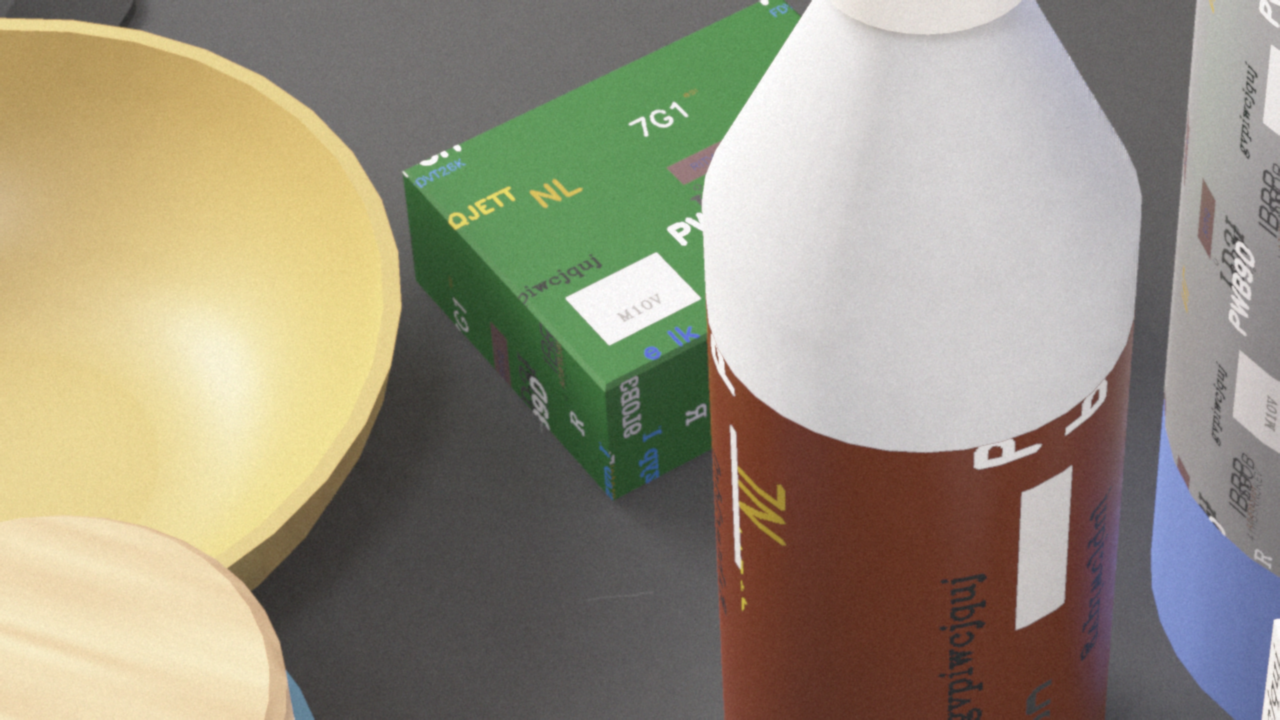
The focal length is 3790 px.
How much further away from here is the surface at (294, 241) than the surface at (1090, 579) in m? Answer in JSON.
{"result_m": 0.120}
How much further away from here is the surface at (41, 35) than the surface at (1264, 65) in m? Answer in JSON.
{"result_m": 0.160}
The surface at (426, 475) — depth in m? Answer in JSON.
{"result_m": 0.663}
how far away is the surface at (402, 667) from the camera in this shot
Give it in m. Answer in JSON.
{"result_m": 0.634}
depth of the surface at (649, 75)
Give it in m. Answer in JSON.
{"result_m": 0.689}
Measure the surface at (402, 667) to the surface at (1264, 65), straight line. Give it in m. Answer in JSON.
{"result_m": 0.191}
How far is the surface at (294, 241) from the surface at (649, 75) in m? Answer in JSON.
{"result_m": 0.072}
